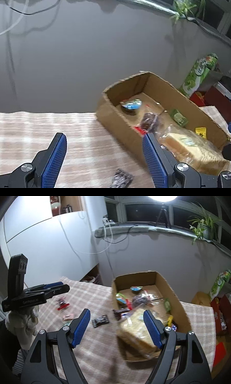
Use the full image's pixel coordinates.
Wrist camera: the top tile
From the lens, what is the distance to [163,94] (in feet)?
1.188

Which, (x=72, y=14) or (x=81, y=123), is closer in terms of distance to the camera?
(x=81, y=123)

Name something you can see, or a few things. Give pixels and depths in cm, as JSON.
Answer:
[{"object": "bagged bread loaf", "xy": [194, 150], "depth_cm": 19.7}, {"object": "cardboard box", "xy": [107, 115], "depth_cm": 26.1}, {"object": "green carton", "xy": [202, 75], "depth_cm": 83.4}, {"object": "dark wrapper", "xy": [118, 184], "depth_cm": 20.1}, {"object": "blue-lidded cup", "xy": [131, 104], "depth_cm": 31.3}]

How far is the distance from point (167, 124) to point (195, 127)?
0.067 metres

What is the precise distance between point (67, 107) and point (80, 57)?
0.979ft

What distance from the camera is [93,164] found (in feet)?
0.737

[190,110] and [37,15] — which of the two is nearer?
[190,110]

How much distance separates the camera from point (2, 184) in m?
0.057

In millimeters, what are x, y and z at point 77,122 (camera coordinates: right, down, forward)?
(-67, 50, 276)

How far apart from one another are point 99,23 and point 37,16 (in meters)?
0.232

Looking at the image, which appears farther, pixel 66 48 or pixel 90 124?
pixel 66 48

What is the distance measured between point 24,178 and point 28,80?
0.659 metres

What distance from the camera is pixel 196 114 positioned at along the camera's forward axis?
0.322 m

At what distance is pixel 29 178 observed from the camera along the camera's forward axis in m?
0.064

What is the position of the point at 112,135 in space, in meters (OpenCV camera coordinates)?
(-0.005, 0.073, 0.277)

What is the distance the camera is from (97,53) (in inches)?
25.56

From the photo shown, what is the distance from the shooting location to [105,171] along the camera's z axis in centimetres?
22.2

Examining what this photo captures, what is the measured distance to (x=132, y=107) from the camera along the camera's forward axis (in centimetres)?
30.7
